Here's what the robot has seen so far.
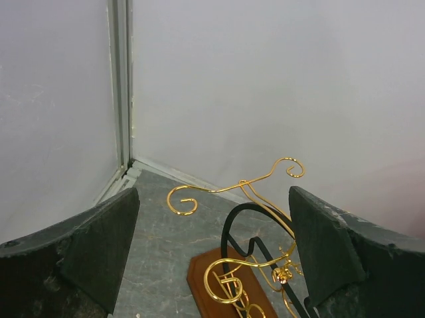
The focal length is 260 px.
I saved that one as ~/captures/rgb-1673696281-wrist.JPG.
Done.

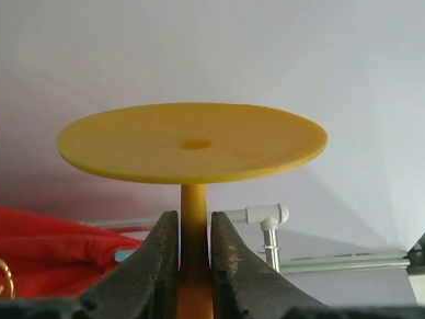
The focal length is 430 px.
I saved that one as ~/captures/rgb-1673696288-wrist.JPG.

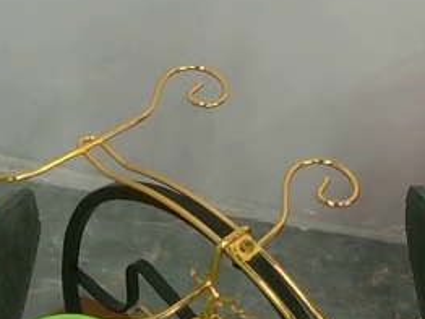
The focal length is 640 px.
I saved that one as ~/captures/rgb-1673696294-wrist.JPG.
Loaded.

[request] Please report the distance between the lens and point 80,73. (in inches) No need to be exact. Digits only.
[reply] 24
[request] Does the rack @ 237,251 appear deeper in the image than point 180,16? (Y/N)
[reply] N
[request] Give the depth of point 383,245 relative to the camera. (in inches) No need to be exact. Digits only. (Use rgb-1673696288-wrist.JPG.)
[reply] 39
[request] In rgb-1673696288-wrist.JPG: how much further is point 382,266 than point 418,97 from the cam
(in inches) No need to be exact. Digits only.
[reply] 17
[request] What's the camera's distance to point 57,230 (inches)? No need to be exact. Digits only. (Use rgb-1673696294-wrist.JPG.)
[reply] 26
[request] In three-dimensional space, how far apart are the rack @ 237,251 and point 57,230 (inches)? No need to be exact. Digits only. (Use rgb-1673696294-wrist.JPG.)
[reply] 14
